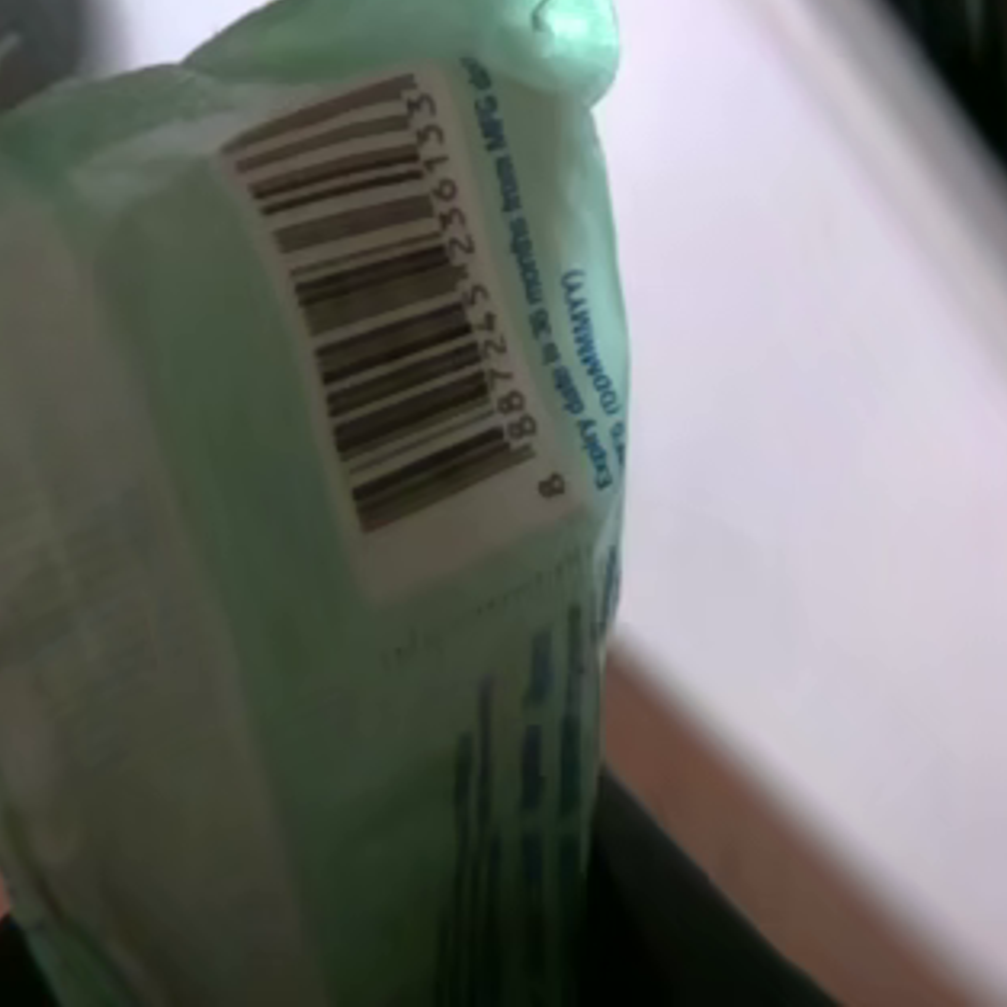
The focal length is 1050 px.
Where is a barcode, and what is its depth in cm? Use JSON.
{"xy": [354, 177], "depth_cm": 7.1}
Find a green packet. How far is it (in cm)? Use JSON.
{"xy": [139, 447], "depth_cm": 6.7}
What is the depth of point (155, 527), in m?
0.067
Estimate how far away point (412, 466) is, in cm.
7.0
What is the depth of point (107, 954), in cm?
6.1
